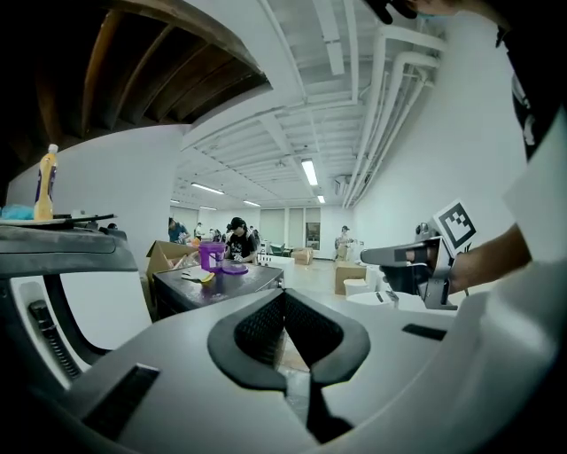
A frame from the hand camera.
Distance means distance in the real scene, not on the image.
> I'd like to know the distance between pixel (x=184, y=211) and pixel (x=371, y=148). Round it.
The distance of pixel (x=184, y=211) from pixel (x=371, y=148) is about 6.1 meters.
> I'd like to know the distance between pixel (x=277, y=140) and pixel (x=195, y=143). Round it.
The distance of pixel (x=277, y=140) from pixel (x=195, y=143) is about 1.2 meters.
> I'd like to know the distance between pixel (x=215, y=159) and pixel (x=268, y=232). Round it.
The distance of pixel (x=215, y=159) from pixel (x=268, y=232) is about 3.3 meters.
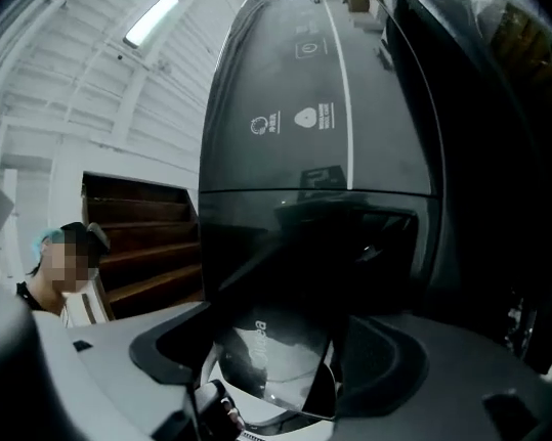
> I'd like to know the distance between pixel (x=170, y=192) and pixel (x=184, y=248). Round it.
The distance of pixel (x=170, y=192) from pixel (x=184, y=248) is about 0.8 meters.
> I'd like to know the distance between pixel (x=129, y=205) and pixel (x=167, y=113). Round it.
The distance of pixel (x=129, y=205) from pixel (x=167, y=113) is about 1.3 meters.
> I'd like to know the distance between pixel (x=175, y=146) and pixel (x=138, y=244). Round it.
The distance of pixel (x=175, y=146) from pixel (x=138, y=244) is about 1.4 meters.
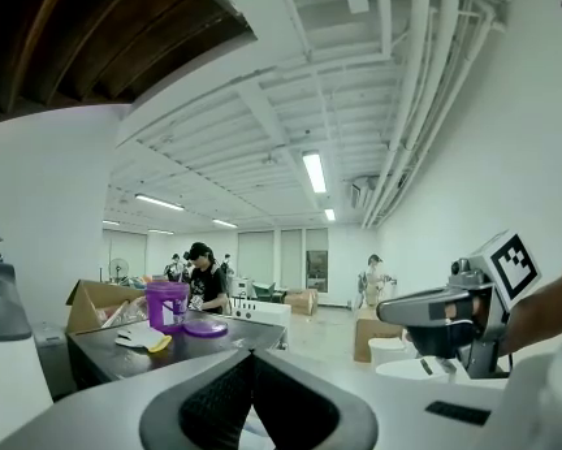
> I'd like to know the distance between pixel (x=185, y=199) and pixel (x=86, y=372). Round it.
The distance of pixel (x=185, y=199) from pixel (x=86, y=372) is about 4.4 meters.
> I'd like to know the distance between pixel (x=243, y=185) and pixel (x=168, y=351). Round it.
The distance of pixel (x=243, y=185) from pixel (x=168, y=351) is about 3.6 meters.
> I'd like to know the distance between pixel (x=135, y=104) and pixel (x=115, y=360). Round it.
The distance of pixel (x=135, y=104) from pixel (x=115, y=360) is about 1.9 meters.
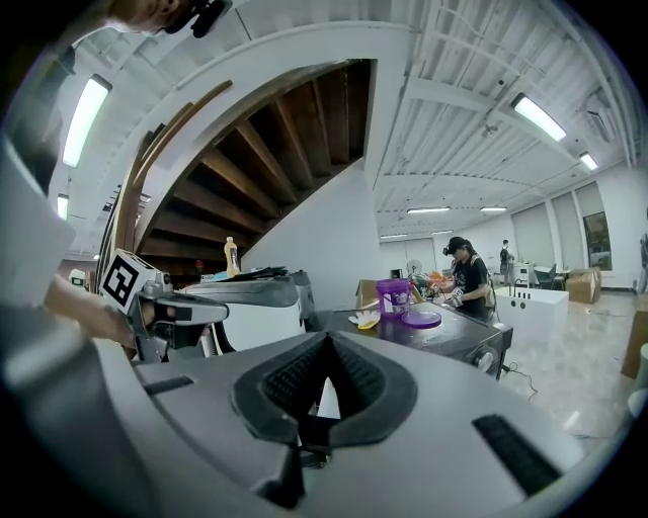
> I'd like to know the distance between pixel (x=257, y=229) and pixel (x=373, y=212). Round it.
The distance of pixel (x=257, y=229) from pixel (x=373, y=212) is about 1.4 meters.
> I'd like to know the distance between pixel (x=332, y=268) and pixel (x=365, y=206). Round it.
The distance of pixel (x=332, y=268) from pixel (x=365, y=206) is about 0.9 meters.
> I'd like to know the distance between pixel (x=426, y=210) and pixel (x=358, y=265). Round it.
The distance of pixel (x=426, y=210) from pixel (x=358, y=265) is about 2.9 meters.
